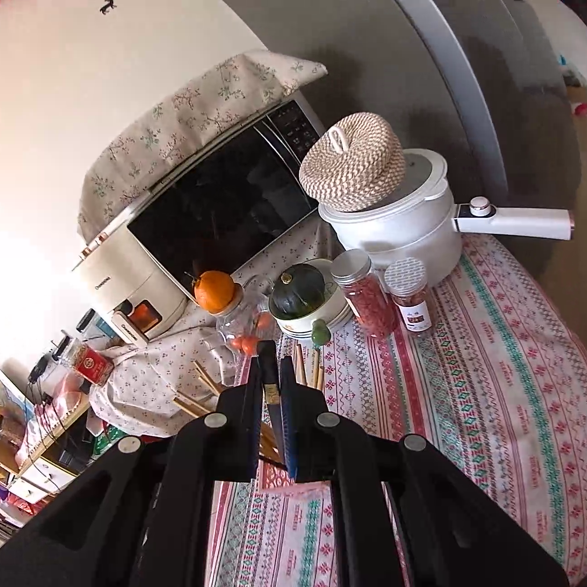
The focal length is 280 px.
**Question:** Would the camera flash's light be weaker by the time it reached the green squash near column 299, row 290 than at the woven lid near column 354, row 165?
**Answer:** yes

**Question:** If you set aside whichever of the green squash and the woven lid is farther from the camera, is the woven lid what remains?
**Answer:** yes

